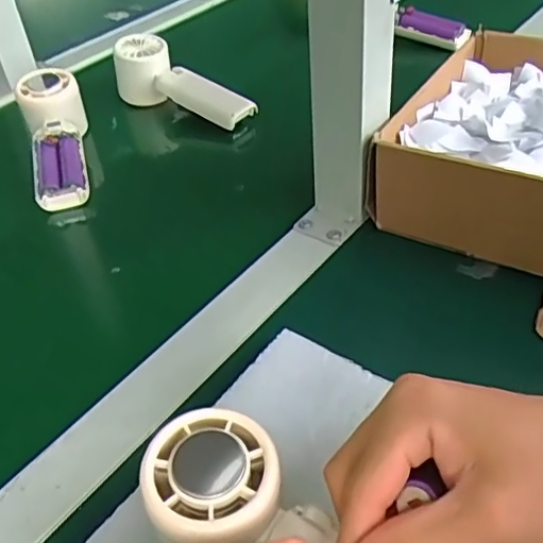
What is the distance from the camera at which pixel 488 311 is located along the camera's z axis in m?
0.387

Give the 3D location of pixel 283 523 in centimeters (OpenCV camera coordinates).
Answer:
(0.5, 10.3, 25.7)

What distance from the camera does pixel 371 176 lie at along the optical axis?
434mm

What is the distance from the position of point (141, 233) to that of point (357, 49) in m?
0.392

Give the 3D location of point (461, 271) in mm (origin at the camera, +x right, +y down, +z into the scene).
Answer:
(127, 0, 418)

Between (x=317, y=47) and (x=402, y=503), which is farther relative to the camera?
(x=317, y=47)

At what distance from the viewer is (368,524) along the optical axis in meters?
0.227

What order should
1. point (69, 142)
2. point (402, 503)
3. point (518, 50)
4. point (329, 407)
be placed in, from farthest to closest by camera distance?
point (69, 142) → point (518, 50) → point (329, 407) → point (402, 503)

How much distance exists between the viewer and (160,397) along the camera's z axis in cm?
35.7

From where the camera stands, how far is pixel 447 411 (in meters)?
0.228

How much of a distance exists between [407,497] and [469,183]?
21.9cm

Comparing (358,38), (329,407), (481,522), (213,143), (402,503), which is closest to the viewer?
(481,522)

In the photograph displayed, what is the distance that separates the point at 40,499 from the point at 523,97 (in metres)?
0.432

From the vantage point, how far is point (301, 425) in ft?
1.075

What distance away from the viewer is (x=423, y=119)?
1.541 feet

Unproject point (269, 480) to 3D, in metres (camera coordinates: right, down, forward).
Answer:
(-0.001, 0.083, 0.249)

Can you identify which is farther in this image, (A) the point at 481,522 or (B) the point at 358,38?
(B) the point at 358,38

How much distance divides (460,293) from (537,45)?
0.228 metres

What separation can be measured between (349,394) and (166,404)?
10.4 cm

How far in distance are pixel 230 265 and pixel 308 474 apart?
0.408 meters

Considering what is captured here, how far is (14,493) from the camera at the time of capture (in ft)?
1.046

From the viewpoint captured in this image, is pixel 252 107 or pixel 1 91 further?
pixel 1 91

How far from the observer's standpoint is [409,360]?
0.351 m
